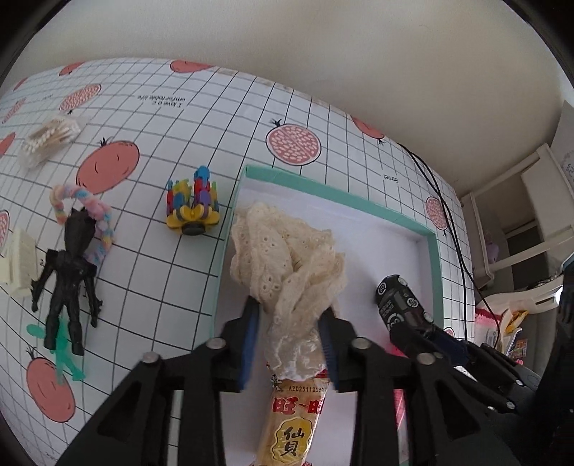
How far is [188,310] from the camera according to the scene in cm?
14.2

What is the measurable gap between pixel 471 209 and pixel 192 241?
580mm

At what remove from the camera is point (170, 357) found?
12.6 centimetres

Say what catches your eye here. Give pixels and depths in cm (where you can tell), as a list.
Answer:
- colourful toy (191, 208): 13.3 cm
- cream clip (18, 261)
- snack packet (292, 422): 11.3 cm
- teal-rimmed tray (432, 258): 22.0 cm
- gridded tablecloth (150, 272): 13.9 cm
- lace scrunchie (287, 272)

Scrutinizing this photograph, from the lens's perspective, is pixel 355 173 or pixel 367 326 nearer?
pixel 367 326

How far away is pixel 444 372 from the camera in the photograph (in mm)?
54

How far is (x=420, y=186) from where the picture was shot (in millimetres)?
302

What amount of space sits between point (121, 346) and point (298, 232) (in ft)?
0.495

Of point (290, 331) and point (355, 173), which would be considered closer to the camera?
point (290, 331)

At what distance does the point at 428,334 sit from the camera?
0.434 ft

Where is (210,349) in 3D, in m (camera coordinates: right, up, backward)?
(-0.029, -0.039, -0.075)

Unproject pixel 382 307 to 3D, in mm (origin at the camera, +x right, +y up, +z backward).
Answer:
(83, -52, -171)

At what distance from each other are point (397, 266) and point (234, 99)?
27.2 cm

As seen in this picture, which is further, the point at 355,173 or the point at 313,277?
the point at 355,173

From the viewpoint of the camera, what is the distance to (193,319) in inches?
5.55

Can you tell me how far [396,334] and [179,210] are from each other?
0.173m

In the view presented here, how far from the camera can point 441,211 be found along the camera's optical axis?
12.13 inches

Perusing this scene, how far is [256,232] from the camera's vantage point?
0.422ft
